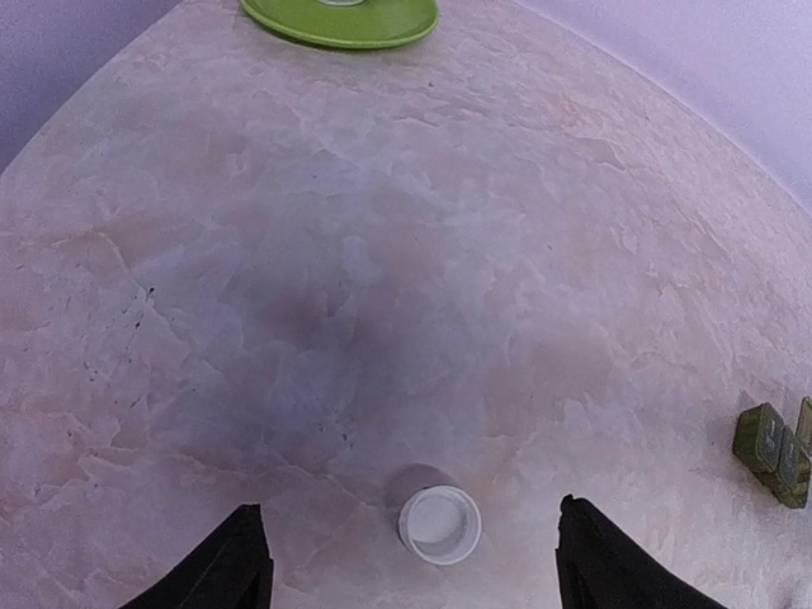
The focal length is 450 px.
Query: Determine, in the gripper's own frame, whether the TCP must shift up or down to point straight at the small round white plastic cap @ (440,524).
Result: Down
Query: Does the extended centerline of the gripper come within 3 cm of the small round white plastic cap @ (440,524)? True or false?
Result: False
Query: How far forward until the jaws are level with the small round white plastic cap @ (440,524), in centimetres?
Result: 4.5 cm
